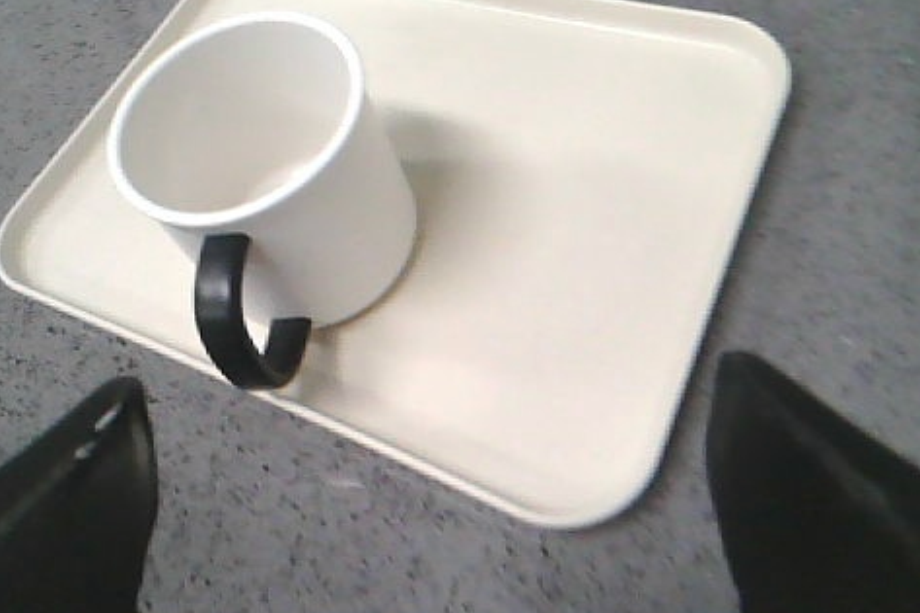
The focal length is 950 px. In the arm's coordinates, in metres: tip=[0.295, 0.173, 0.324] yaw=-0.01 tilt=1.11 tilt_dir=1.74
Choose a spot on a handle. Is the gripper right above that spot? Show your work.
Handle: at (247, 368)
Going straight down, the gripper lands: below the picture
Gap right in the picture: about -0.114 m
Gap up in the picture: about 0.107 m
Picture right, in the arm's axes = (cos(yaw), sin(yaw)) = (cos(-0.01), sin(-0.01)) = (1.000, -0.010)
Picture up, in the arm's axes = (-sin(yaw), cos(yaw)) = (0.010, 1.000)
Move = gap right * picture right + gap up * picture up = -0.114 * (1.000, -0.010) + 0.107 * (0.010, 1.000) = (-0.113, 0.108) m
Goal = tip + move = (0.295, 0.173) + (-0.113, 0.108) = (0.182, 0.281) m
Length of the move = sqrt((-0.113)^2 + 0.108^2) = 0.156 m
Lined up (within 0.02 m)? 0.156 >= 0.02, so no
